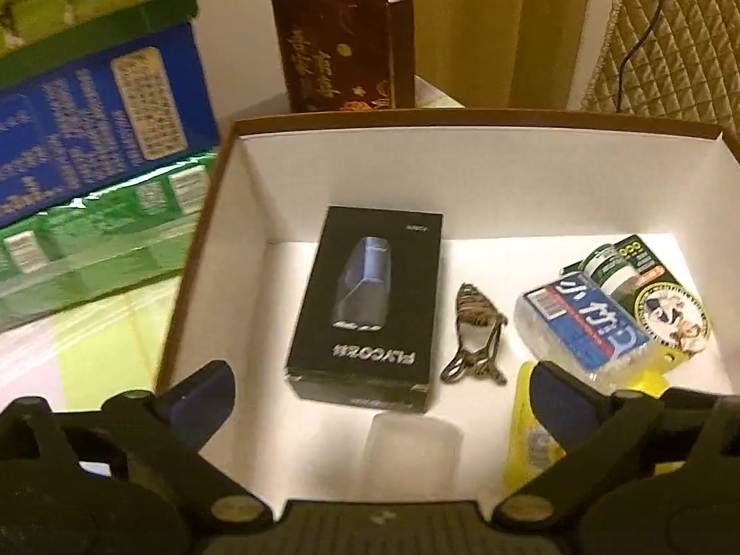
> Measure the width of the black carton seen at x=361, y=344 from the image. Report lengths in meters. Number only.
0.076
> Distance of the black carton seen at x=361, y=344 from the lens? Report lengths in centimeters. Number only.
26.5
